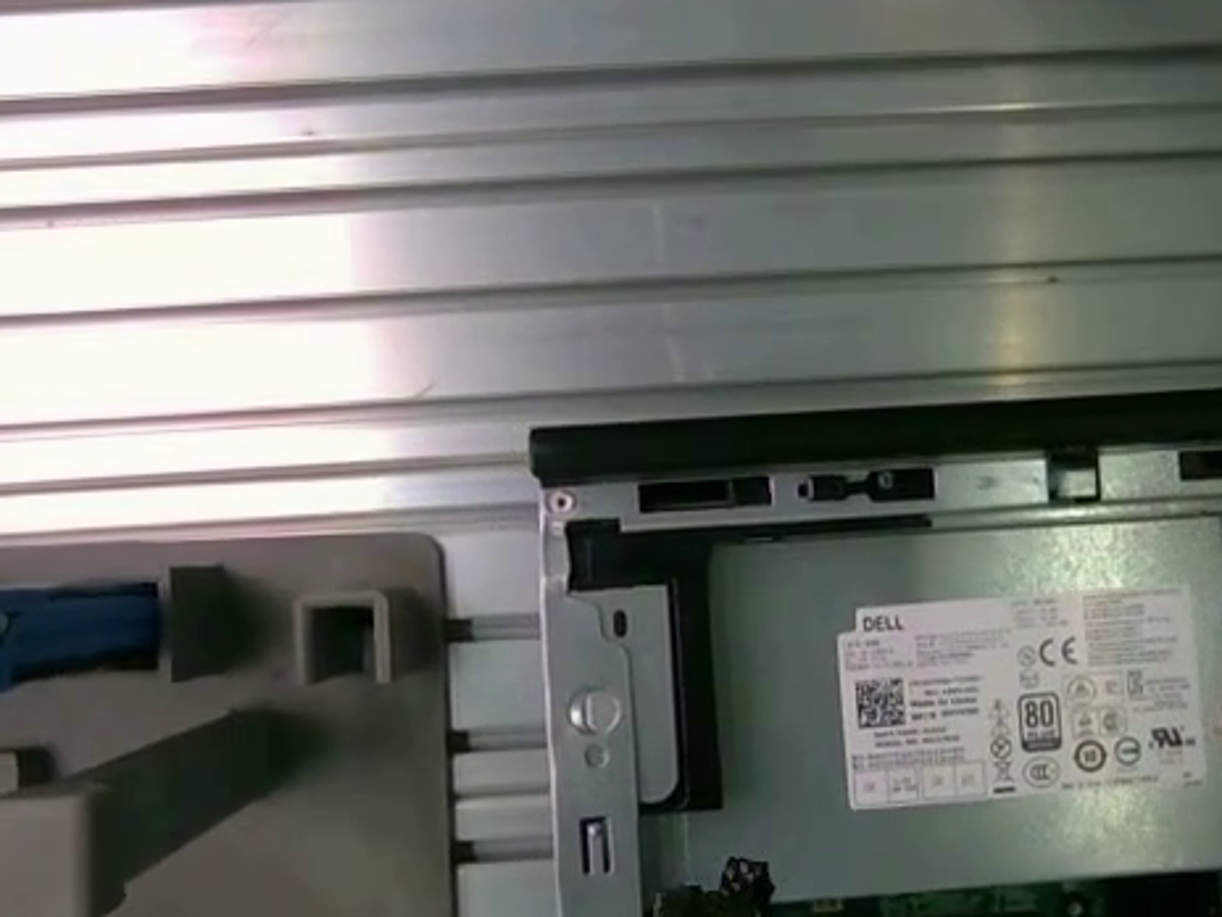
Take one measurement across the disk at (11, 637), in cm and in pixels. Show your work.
Real size ≈ 2.3 cm
Opposite edges: (7, 589), (16, 683)
Size in pixels = sqrt((16 - 7)^2 + (683 - 589)^2) = 94 px
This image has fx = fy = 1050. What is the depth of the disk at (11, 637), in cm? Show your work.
Depth = focal length * real size / size in pixels = 1050 * 2.3 / 94 = 25.7 cm
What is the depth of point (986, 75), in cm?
38.7
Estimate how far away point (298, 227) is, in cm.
37.9
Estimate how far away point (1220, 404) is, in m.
0.212
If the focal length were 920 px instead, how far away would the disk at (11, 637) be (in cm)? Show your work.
Depth = focal length * real size / size in pixels = 920 * 2.3 / 94 = 22.5 cm
